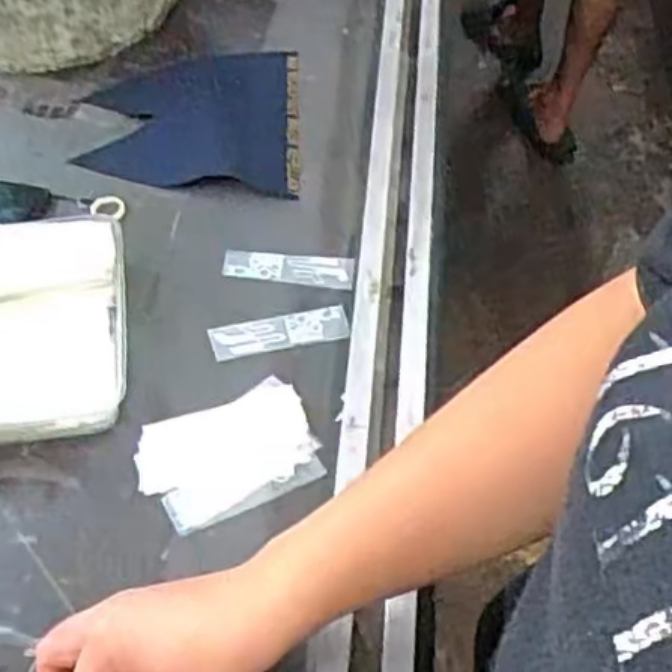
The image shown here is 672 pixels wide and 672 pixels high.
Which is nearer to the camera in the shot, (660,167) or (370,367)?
(370,367)

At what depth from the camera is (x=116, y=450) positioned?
21.75 inches

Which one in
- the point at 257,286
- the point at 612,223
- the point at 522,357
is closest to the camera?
the point at 522,357

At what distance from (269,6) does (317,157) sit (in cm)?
20.1

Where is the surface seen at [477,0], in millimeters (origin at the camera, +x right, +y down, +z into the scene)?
(353, -837, 2223)

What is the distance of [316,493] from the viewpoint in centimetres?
54.2

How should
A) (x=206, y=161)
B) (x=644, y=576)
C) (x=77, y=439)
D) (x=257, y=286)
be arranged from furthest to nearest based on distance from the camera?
(x=206, y=161)
(x=257, y=286)
(x=77, y=439)
(x=644, y=576)

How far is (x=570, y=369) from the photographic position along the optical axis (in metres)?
0.358

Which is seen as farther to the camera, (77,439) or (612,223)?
(612,223)

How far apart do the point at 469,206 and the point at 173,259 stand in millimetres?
1338

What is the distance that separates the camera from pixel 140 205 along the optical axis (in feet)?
2.244

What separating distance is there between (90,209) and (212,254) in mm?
102

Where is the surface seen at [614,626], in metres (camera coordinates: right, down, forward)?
(0.061, 0.064, 0.193)

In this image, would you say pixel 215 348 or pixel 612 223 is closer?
pixel 215 348

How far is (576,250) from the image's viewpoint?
1.910 meters

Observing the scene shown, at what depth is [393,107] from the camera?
2.519 ft

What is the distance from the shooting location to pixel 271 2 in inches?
33.29

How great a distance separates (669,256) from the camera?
0.309m

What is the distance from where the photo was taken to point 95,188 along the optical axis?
0.693 metres

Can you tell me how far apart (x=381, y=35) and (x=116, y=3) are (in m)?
0.236

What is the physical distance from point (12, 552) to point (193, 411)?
0.135 metres

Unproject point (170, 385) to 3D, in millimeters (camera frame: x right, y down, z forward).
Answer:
(-108, 33, 581)

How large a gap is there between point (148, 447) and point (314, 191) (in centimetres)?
26.2
